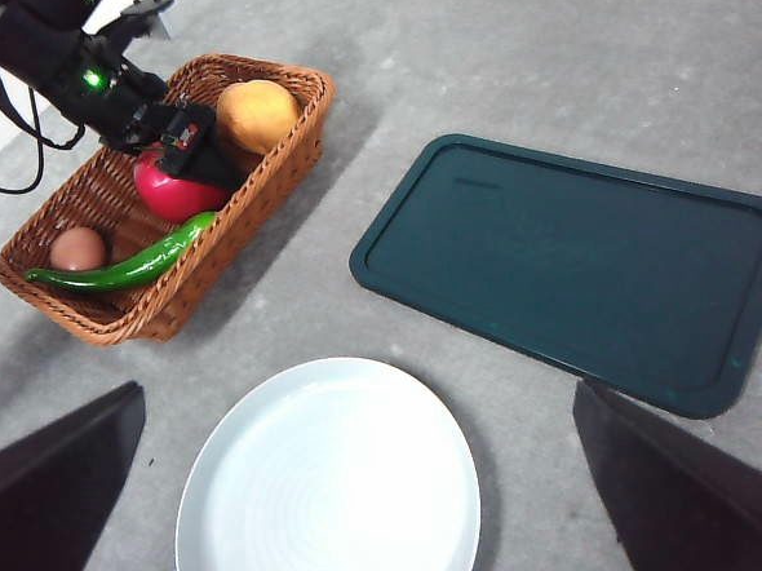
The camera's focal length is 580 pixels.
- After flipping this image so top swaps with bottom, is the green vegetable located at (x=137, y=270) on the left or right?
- left
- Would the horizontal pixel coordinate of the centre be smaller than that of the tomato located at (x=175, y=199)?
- no
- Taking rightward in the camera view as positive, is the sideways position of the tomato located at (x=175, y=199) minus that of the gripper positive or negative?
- negative
